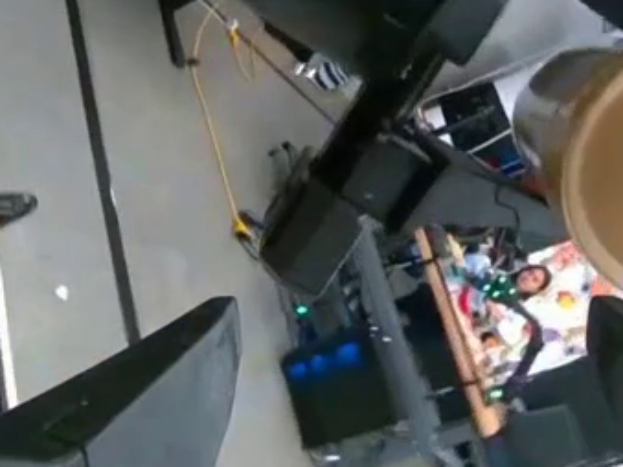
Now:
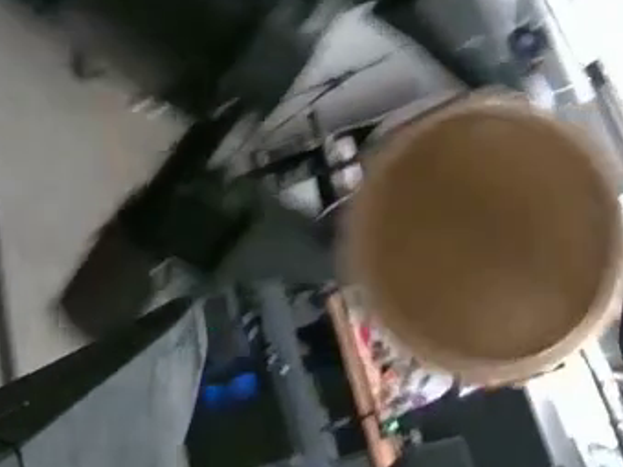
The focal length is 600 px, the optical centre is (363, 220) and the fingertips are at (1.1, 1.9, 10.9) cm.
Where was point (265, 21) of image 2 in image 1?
out of view
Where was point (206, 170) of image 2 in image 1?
[398, 119]
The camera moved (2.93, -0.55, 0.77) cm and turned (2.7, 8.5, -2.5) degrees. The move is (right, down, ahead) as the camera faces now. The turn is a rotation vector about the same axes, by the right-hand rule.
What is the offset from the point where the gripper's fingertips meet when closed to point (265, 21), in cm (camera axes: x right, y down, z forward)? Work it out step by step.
In image 1: out of view, so can't triangulate
Estimated depth ≈ 14.5 cm
Right of the camera = (x - centre x) × depth / focal length = (265 - 363) × 14.5 / 600 = -2.4 cm
Down from the camera = (y - centre y) × depth / focal length = (21 - 220) × 14.5 / 600 = -4.8 cm
Offset = (right, down, depth) - fingertips = (-2.4, -4.8, 14.5) - (1.1, 1.9, 10.9) = (-3.5, -6.7, 3.6) cm
Between the fingers? no
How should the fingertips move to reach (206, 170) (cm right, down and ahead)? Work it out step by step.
In image 1: (398, 119)
Lens distortion: small
Corrected for the turn = (398, 119) rotated by (-2.7, -8.5, 2.5) degrees = (313, 147)
Shift in x = 313 - 206 = 107 px
Pixels from centre = 313 - 363 = -50 px
Depth = (focal length × move right - pixels from centre × move ahead) / shift = (600 × 2.93 - (-50) × 0.77) / 107 = (1758 - (-38.5)) / 107 = 1796.5 / 107 = 16.8 cm
Right of the camera = (x - centre x) × depth / focal length = (206 - 363) × 16.8 / 600 = -4.4 cm
Down from the camera = (y - centre y) × depth / focal length = (170 - 220) × 16.8 / 600 = -1.4 cm
Offset = (right, down, depth) - fingertips = (-4.4, -1.4, 16.8) - (1.1, 1.9, 10.9) = (-5.5, -3.3, 5.9) cm
Between the fingers? no
